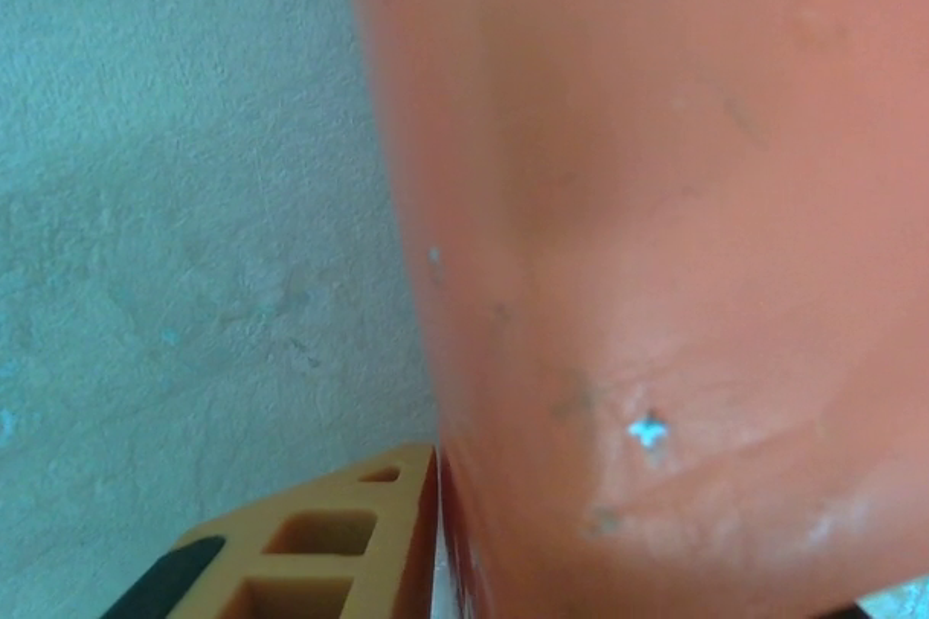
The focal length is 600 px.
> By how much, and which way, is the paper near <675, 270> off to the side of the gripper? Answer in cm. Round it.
2 cm to the right
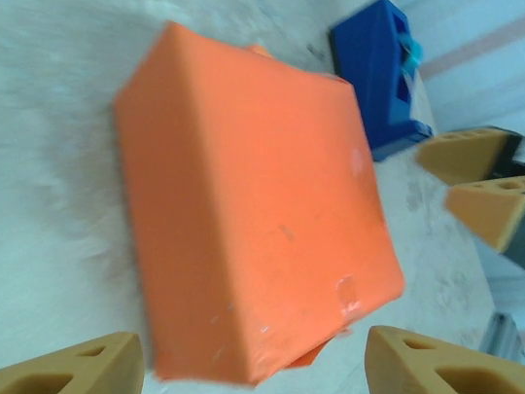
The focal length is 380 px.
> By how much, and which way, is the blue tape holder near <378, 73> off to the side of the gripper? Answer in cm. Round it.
13 cm to the right
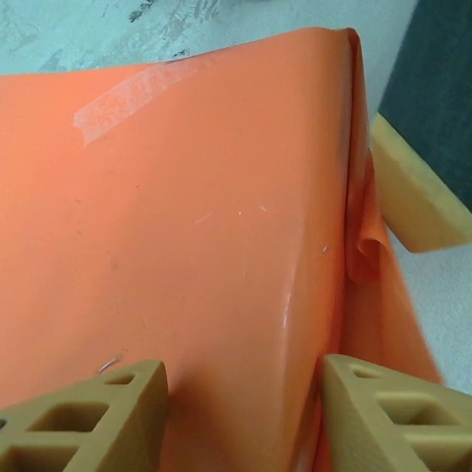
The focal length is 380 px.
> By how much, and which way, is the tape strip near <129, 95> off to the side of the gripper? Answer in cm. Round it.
4 cm to the left
